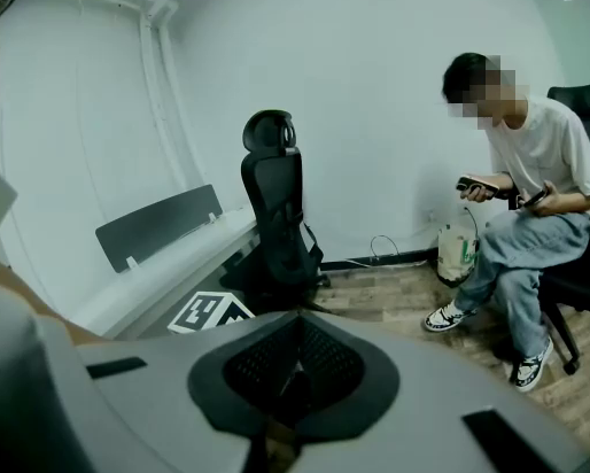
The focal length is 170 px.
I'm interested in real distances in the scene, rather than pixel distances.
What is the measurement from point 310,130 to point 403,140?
0.591 metres

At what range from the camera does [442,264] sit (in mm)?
902

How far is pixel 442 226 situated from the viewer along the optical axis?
998mm

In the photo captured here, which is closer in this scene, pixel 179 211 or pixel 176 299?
pixel 176 299

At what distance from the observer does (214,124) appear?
113.8 cm

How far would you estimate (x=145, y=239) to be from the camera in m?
0.771

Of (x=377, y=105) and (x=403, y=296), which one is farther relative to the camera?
(x=403, y=296)

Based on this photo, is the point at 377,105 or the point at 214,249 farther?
the point at 377,105

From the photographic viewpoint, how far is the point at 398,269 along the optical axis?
1199mm

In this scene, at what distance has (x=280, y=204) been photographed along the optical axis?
2.753ft

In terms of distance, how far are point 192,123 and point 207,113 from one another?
0.163m

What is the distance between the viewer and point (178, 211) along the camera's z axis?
3.127 ft

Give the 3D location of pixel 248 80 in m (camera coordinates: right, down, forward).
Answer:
(-0.336, -1.083, 0.945)

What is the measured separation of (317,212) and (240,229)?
28.86 inches

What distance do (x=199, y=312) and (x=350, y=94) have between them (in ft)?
4.054

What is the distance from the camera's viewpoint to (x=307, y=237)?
2.977ft

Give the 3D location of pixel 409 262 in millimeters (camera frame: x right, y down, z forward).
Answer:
(885, 208, 1198)

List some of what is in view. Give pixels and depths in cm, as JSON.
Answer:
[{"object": "black office chair", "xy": [276, 211], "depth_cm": 79.6}]
